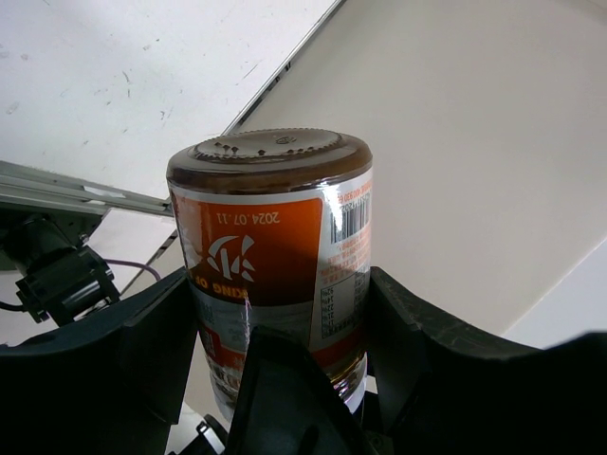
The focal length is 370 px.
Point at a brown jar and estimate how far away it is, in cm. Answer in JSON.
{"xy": [272, 203], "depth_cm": 8.9}
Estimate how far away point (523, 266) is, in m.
0.595
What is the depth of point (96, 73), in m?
0.378
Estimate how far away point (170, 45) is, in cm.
42.0
